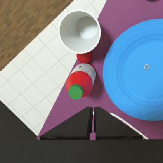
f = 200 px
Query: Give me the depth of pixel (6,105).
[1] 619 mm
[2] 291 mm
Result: [1] 619 mm
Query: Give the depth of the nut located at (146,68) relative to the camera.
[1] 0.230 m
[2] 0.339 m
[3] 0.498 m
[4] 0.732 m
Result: [3] 0.498 m
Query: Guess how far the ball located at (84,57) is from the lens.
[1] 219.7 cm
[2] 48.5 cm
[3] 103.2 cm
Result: [2] 48.5 cm
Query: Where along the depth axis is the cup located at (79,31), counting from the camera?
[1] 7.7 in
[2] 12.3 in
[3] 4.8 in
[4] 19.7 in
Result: [4] 19.7 in
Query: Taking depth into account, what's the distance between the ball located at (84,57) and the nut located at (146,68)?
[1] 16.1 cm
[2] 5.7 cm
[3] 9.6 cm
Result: [1] 16.1 cm
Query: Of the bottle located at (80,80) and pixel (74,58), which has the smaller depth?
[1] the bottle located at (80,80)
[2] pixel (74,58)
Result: [1] the bottle located at (80,80)
